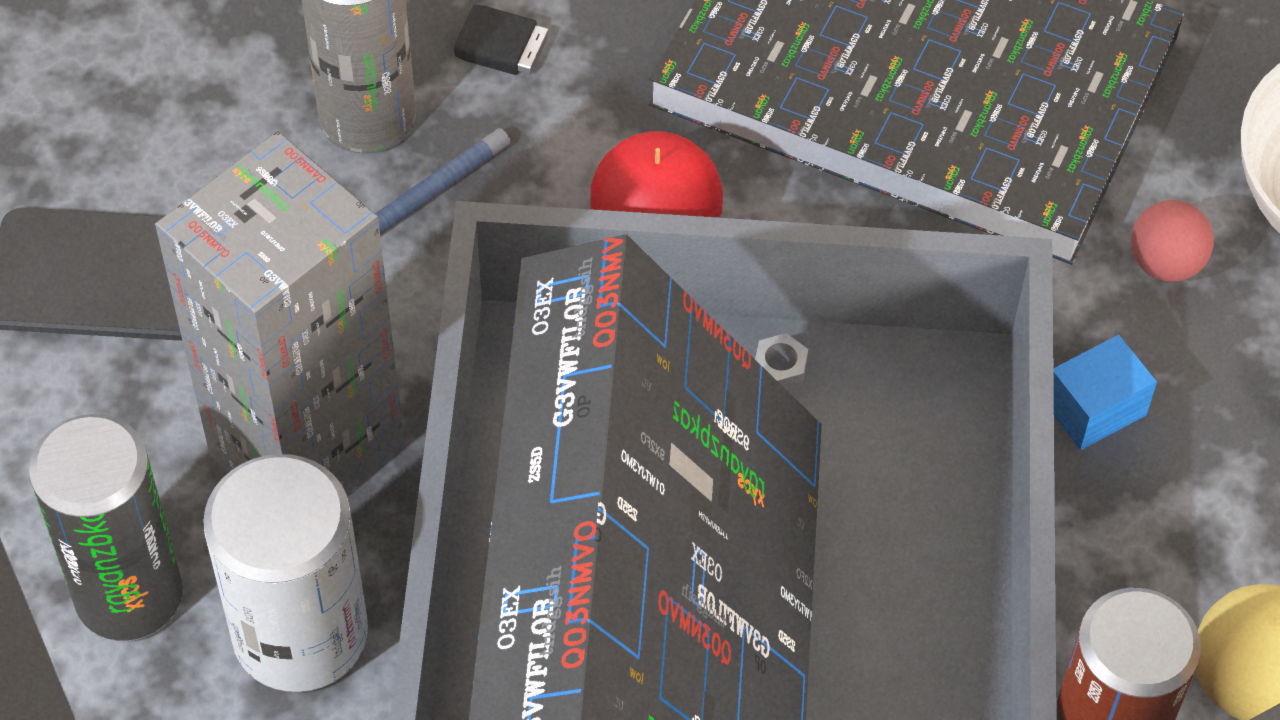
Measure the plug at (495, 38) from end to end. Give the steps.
Real size ≈ 4.6 cm
Endpoints: (461, 29), (540, 51)
Apparent size = √((540 - 461)² + (51 - 29)²) = 82 px
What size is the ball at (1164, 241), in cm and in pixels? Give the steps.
Real size ≈ 4.2 cm
Endpoints: (1131, 241), (1213, 241)
Apparent size = 1213 - 1131 = 82 px
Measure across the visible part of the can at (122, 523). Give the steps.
Real size ≈ 5.1 cm
Endpoints: (52, 543), (162, 513)
Apparent size = √((162 - 52)² + (543 - 513)²) = 114 px
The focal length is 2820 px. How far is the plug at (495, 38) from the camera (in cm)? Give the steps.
Distance from the camera = focal length · real size / apparent size = 2820 · 4.6 / 82 = 158.2 cm
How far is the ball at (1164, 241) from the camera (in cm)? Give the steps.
Distance from the camera = focal length · real size / apparent size = 2820 · 4.2 / 82 = 144.4 cm
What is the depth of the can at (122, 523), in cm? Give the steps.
Distance from the camera = focal length · real size / apparent size = 2820 · 5.1 / 114 = 126.2 cm
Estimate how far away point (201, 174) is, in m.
1.522
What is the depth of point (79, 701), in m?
1.356
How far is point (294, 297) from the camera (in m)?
1.248
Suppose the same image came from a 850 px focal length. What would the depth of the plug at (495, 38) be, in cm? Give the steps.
Distance from the camera = focal length · real size / apparent size = 850 · 4.6 / 82 = 47.7 cm
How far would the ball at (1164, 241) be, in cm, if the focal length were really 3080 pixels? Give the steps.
Distance from the camera = focal length · real size / apparent size = 3080 · 4.2 / 82 = 157.8 cm
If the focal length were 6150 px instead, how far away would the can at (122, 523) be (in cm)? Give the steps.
Distance from the camera = focal length · real size / apparent size = 6150 · 5.1 / 114 = 275.1 cm
